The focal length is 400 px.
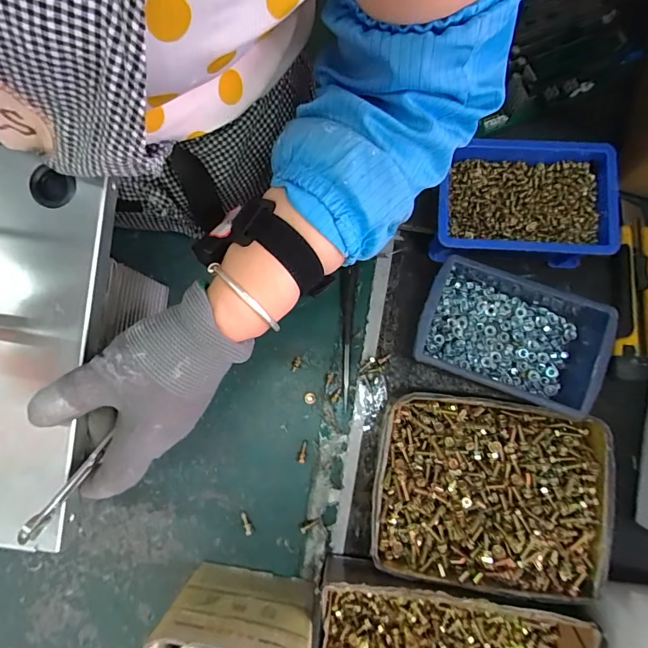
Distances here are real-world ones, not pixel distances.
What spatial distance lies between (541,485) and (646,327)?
6.82 inches

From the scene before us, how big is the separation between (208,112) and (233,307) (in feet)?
0.418

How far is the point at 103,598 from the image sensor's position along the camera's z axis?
35.4cm

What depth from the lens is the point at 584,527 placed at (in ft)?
1.028

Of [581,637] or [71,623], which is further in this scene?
[71,623]

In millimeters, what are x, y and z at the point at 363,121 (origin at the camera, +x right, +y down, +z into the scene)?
(23, -118, 231)

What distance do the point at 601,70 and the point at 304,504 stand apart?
1.630 feet

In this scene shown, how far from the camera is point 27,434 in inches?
10.04

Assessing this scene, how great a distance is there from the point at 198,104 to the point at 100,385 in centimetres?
18.1

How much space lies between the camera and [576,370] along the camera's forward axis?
340 millimetres

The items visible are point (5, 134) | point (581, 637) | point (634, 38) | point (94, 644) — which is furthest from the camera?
point (634, 38)

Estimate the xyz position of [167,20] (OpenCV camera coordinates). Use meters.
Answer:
(-0.061, -0.117, 0.154)

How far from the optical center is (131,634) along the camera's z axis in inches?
13.73

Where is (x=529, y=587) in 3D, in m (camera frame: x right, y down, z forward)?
(0.158, 0.203, 0.306)

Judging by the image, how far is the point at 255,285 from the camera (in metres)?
0.241

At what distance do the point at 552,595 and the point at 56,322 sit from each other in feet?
1.342

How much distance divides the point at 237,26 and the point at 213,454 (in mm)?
323

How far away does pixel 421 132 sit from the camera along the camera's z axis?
0.229m

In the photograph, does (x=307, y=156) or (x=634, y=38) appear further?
(x=634, y=38)

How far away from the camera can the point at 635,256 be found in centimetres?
36.3

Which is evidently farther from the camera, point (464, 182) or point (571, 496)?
point (464, 182)

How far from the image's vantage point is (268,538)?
35.4 cm

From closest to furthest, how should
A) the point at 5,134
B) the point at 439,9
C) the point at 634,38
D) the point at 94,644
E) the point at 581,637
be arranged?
the point at 439,9 < the point at 5,134 < the point at 581,637 < the point at 94,644 < the point at 634,38
